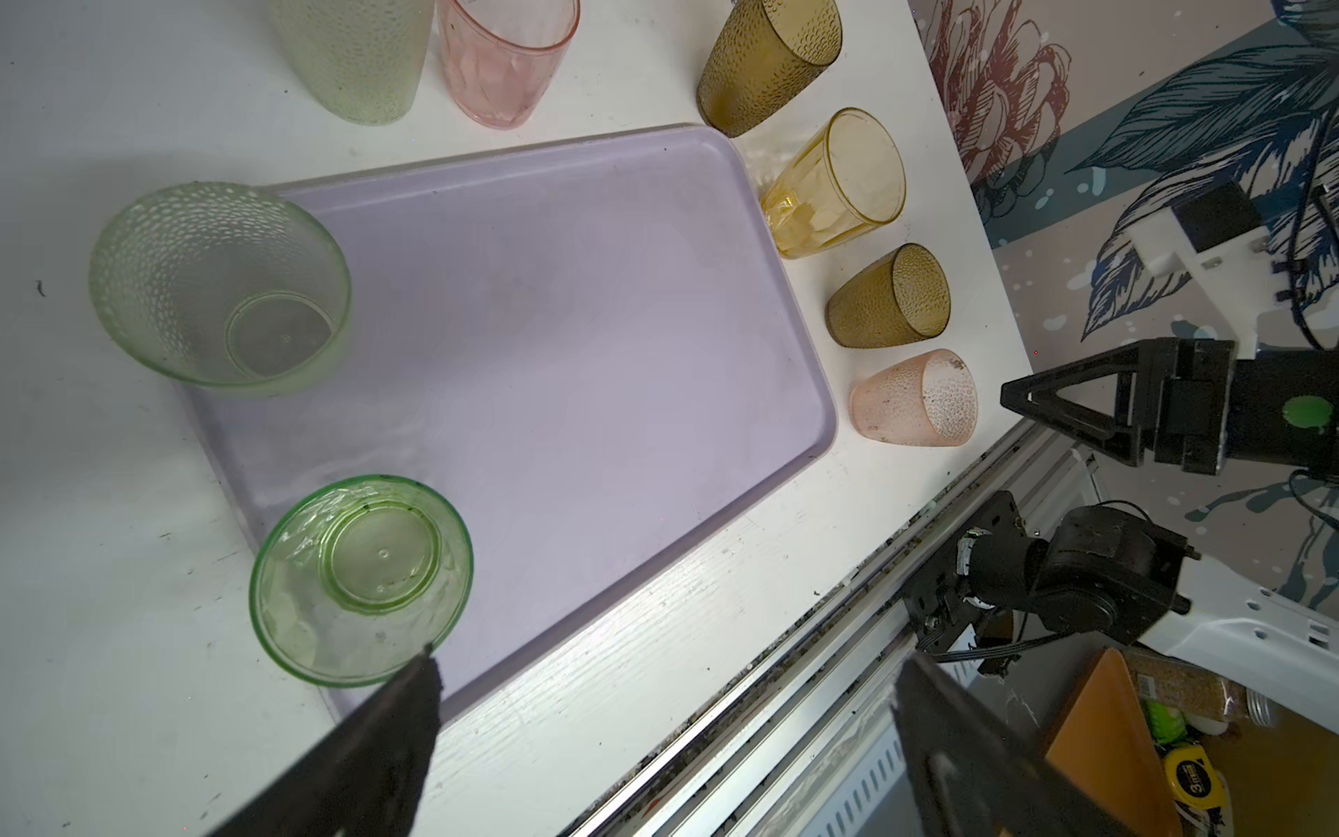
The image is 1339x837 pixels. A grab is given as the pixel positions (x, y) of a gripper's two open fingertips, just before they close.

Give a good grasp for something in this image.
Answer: [[270, 508], [488, 561]]

